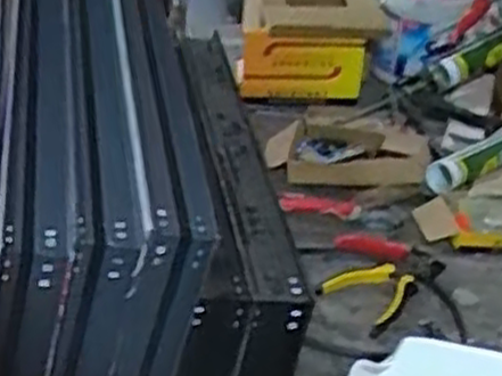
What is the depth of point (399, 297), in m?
1.107
